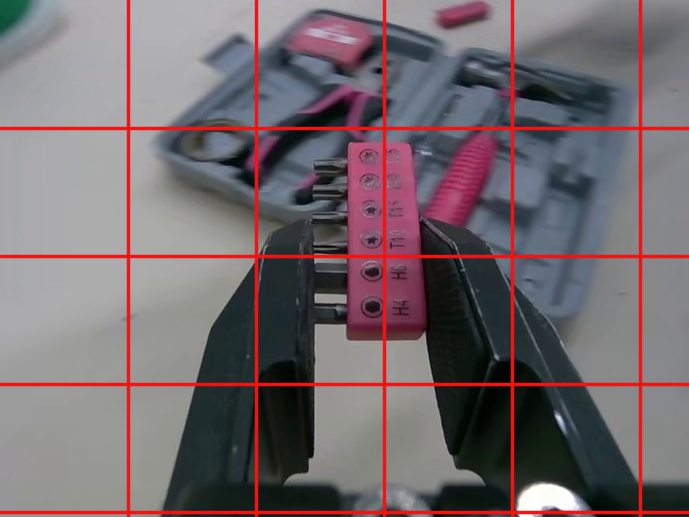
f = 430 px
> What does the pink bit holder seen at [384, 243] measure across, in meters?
0.016
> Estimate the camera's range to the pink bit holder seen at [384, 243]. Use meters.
0.091
